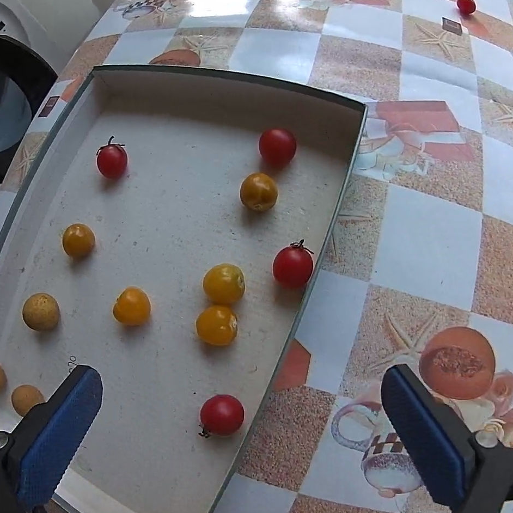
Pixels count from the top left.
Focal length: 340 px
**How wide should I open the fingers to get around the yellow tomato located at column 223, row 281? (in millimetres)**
22 mm

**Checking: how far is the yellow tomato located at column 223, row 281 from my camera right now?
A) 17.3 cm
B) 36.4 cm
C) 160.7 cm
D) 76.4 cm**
A

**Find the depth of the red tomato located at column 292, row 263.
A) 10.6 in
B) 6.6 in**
B

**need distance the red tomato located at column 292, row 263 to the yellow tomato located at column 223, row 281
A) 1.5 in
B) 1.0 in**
A

